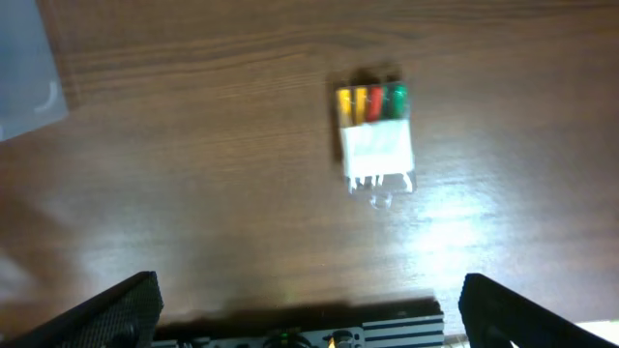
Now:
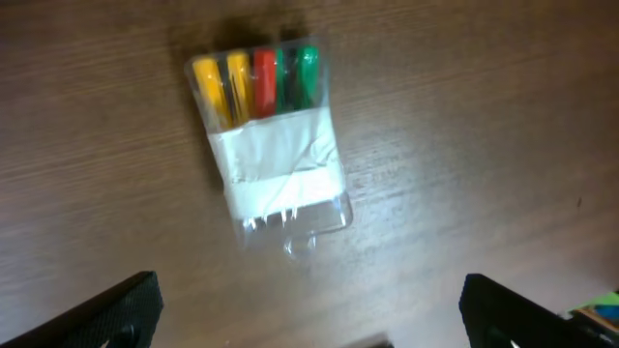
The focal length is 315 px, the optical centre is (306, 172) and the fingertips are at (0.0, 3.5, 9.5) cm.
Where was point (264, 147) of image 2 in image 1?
[368, 138]
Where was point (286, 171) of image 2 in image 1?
[379, 152]
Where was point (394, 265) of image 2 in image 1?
[444, 236]
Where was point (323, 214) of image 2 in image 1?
[397, 181]
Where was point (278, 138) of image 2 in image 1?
[377, 134]
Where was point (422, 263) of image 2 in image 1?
[467, 239]
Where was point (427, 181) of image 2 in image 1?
[475, 177]
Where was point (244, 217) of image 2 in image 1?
[351, 176]
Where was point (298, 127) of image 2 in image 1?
[389, 128]
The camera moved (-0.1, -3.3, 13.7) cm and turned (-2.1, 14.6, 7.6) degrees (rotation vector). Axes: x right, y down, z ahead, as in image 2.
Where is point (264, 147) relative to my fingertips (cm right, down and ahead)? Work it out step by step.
In image 1: (368, 138)
Lens distortion: small
Corrected for the turn = (368, 138) rotated by (2.1, -14.6, -7.6) degrees = (282, 124)
Shift in y = 124 − 147 = -23 px
Pixels from centre = 124 − 172 = -48 px
Depth = (focal length × move down − pixels from centre × move ahead) / shift = (315 × (-3.3) − (-48) × 13.7) / (-23) = (-1039.5 − (-657.6)) / (-23) = -381.9 / (-23) = 16.6 cm
Right of the camera = (x − centre x) × depth / focal length = (264 − 306) × 16.6 / 315 = -2.2 cm
Down from the camera = (y − centre y) × depth / focal length = (147 − 172) × 16.6 / 315 = -1.3 cm
From the fingertips = (right, down, depth) − fingertips = (-2.2, -1.3, 16.6) − (0.0, 3.5, 9.5) = (-2.2, -4.8, 7.1) cm
If I closed now, would that point be between the fingertips? no
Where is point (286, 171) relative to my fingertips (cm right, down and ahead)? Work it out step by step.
In image 1: (379, 152)
Lens distortion: small
Corrected for the turn = (379, 152) rotated by (2.1, -14.6, -7.6) degrees = (294, 137)
Shift in y = 137 − 171 = -34 px
Pixels from centre = 137 − 172 = -35 px
Depth = (focal length × move down − pixels from centre × move ahead) / shift = (315 × (-3.3) − (-35) × 13.7) / (-34) = (-1039.5 − (-479.5)) / (-34) = -560 / (-34) = 16.5 cm
Right of the camera = (x − centre x) × depth / focal length = (286 − 306) × 16.5 / 315 = -1.0 cm
Down from the camera = (y − centre y) × depth / focal length = (171 − 172) × 16.5 / 315 = -0.1 cm
From the fingertips = (right, down, depth) − fingertips = (-1.0, -0.1, 16.5) − (0.0, 3.5, 9.5) = (-1.0, -3.6, 7.0) cm
If I closed now, would that point be between the fingertips? no
